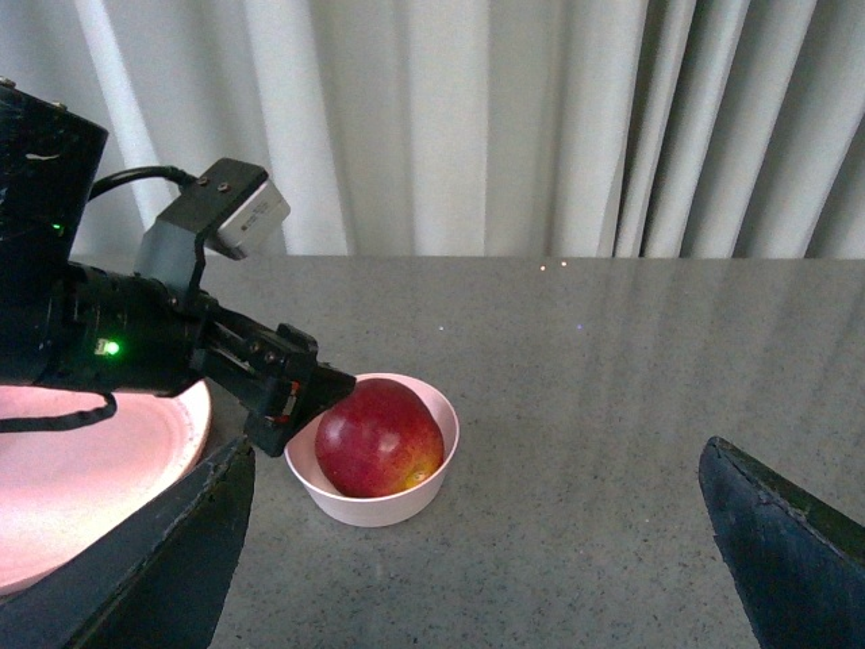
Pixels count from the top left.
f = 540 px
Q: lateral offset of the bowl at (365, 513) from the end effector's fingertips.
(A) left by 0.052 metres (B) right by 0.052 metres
(A)
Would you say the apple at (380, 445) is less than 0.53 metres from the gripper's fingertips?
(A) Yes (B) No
(A)
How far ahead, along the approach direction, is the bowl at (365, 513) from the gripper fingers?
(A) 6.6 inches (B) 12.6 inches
(A)
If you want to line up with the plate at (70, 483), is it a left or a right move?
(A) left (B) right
(A)
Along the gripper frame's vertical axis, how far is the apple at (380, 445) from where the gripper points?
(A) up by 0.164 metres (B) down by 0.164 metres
(B)
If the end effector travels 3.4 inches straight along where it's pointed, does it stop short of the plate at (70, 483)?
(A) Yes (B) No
(A)
